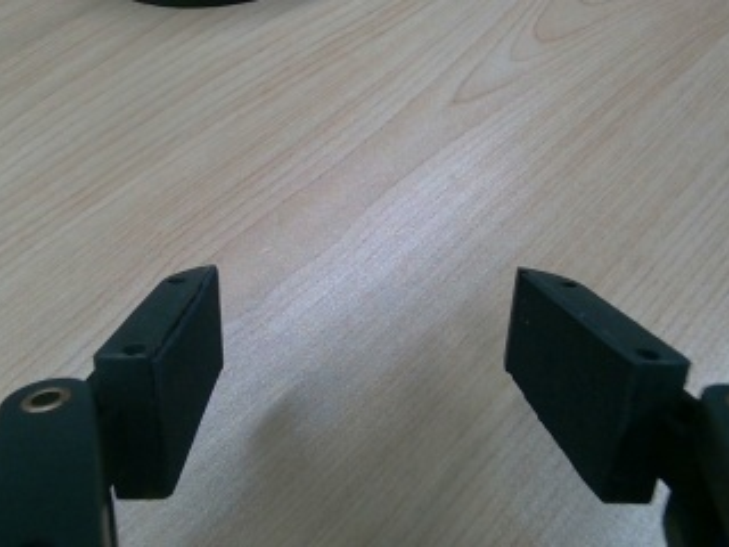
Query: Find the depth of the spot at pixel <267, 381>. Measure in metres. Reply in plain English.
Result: Relative to the camera, the spot at pixel <267, 381> sits at a depth of 0.122 metres.
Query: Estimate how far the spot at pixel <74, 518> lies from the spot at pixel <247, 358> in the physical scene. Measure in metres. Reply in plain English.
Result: The estimated distance from the spot at pixel <74, 518> to the spot at pixel <247, 358> is 0.080 metres.
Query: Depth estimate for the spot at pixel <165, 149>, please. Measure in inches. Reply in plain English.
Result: Looking through the camera, the spot at pixel <165, 149> is about 6.5 inches away.
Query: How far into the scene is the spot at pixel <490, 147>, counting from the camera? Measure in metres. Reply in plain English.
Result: The spot at pixel <490, 147> has a depth from the camera of 0.162 metres.
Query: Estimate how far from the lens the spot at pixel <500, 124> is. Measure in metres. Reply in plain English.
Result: Looking through the camera, the spot at pixel <500, 124> is about 0.168 metres away.
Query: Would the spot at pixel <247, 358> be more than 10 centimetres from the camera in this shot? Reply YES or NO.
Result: YES.
